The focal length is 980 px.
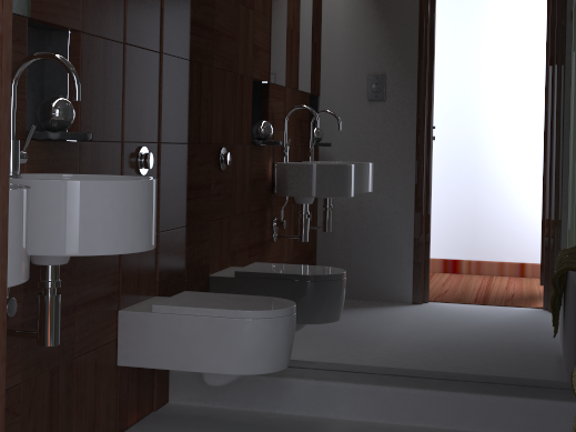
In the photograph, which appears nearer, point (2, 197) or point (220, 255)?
point (2, 197)

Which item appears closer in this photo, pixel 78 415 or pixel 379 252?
pixel 78 415

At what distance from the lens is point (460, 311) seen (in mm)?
3547

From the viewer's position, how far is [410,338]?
11.8ft

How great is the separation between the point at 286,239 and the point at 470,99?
0.84 meters

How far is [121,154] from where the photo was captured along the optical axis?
3.15m

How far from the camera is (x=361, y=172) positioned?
3598 millimetres

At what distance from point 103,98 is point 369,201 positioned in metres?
1.09

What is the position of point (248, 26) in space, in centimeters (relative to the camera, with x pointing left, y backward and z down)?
(15, -366, -71)

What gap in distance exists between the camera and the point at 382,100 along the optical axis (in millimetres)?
3563

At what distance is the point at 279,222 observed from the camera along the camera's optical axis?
3.68 m

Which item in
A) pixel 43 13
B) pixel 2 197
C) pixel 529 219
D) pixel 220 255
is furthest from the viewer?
pixel 220 255

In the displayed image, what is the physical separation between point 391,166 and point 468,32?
548 millimetres

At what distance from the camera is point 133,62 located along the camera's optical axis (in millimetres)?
3202

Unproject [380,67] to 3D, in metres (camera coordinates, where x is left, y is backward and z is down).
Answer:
(-0.33, -3.56, -0.54)

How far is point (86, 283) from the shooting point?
294 centimetres

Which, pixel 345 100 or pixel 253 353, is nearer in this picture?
pixel 253 353

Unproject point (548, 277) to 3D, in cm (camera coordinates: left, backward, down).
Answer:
(-91, -347, 21)

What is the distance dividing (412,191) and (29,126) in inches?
56.1

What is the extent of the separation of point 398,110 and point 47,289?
1639 millimetres

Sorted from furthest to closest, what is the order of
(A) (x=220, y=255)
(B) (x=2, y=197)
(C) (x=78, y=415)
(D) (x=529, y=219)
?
(A) (x=220, y=255) → (D) (x=529, y=219) → (C) (x=78, y=415) → (B) (x=2, y=197)

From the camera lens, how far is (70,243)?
2.15 meters

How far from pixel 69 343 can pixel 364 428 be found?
1.10 meters
